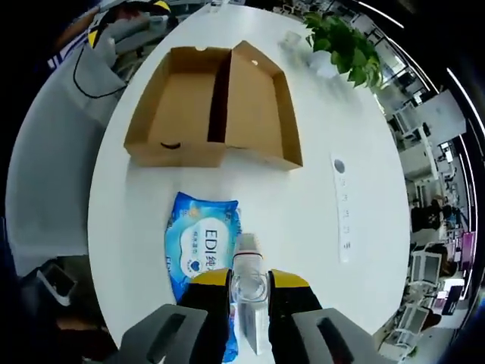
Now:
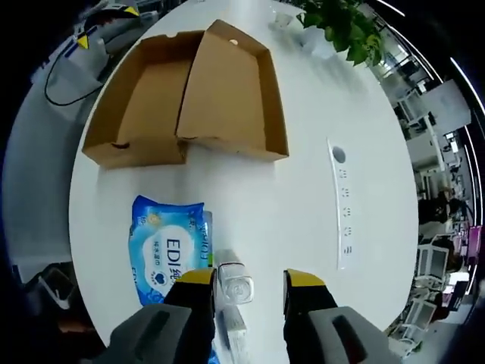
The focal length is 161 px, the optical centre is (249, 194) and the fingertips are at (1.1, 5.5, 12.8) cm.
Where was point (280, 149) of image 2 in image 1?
[295, 160]
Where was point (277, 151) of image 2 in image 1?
[294, 161]
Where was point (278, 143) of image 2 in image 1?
[294, 155]
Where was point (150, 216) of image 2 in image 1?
[191, 209]
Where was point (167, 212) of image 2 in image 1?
[207, 207]
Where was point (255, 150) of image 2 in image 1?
[277, 160]
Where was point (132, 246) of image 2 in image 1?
[170, 237]
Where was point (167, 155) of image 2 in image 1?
[207, 159]
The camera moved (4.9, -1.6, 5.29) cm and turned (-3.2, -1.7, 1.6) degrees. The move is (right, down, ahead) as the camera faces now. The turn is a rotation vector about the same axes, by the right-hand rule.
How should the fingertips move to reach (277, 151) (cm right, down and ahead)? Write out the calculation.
In image 1: (294, 161)
Lens distortion: small
With the camera's turn undone = (294, 161) rotated by (3.2, 1.7, -1.6) degrees = (299, 150)
Parallax in x = 299 - 277 = 22 px
Pixels from centre = 299 - 249 = 50 px
Depth = (focal length * move right - pixels from centre * move ahead) / parallax = (161 * 4.9 - 50 * 5.29) / 22 = (788.9 - 264.5) / 22 = 524.4 / 22 = 23.8 cm
Right of the camera ≈ 4.4 cm
Down from the camera ≈ -6.7 cm
Offset = (right, down, depth) - fingertips = (4.4, -6.7, 23.8) - (1.1, 5.5, 12.8) = (3.3, -12.2, 11.0) cm
Between the fingers? no
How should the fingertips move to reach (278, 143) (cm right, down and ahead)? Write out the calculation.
In image 1: (294, 155)
Lens distortion: small
With the camera's turn undone = (294, 155) rotated by (3.2, 1.7, -1.6) degrees = (299, 144)
Parallax in x = 299 - 278 = 21 px
Pixels from centre = 299 - 249 = 50 px
Depth = (focal length * move right - pixels from centre * move ahead) / parallax = (161 * 4.9 - 50 * 5.29) / 21 = (788.9 - 264.5) / 21 = 524.4 / 21 = 25.0 cm
Right of the camera ≈ 4.7 cm
Down from the camera ≈ -8.3 cm
Offset = (right, down, depth) - fingertips = (4.7, -8.3, 25.0) - (1.1, 5.5, 12.8) = (3.6, -13.8, 12.2) cm
Between the fingers? no
